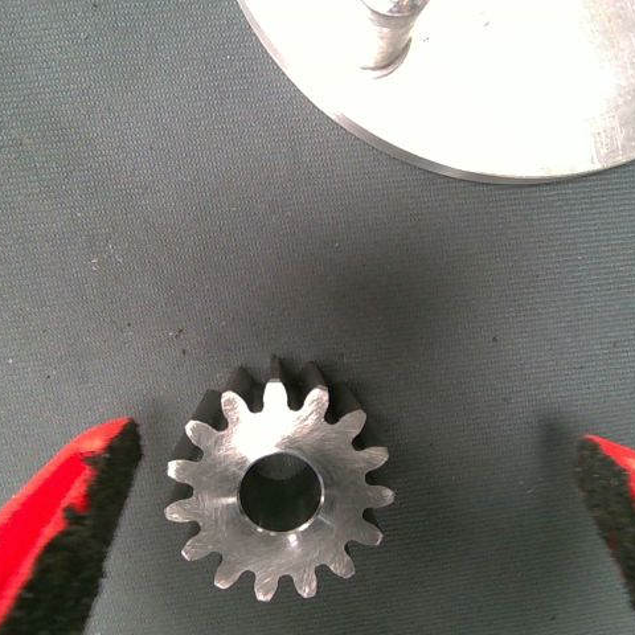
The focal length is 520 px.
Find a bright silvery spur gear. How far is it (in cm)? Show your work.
Pixel: (278, 503)
Endpoints: (226, 390), (317, 565)
Size in the image = √((317 − 226)² + (565 − 390)²) = 197 px
Physical size ≈ 3.6 cm
Distance = focal length × physical size / size in the image = 520 × 3.6 / 197 = 9.5 cm
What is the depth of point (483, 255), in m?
0.12
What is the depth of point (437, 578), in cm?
12.3
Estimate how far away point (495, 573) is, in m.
0.12
